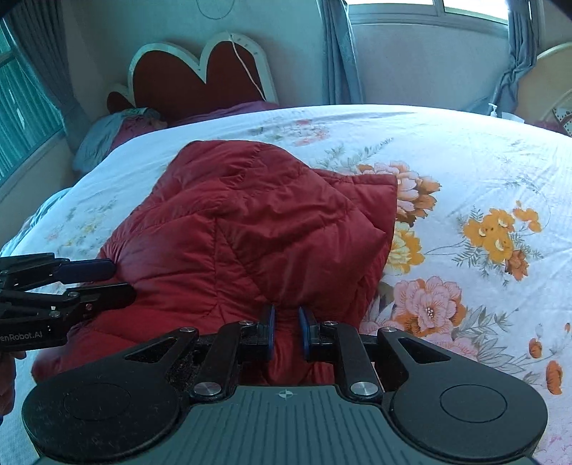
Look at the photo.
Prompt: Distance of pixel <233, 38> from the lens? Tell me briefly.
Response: Roughly 1.077 meters.

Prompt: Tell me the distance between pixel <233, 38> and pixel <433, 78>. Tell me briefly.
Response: It comes to 1.039 meters.

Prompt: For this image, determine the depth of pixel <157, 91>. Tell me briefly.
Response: Estimated at 1.412 meters.

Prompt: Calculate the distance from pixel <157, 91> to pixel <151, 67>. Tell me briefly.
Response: I'd say 0.181 meters.

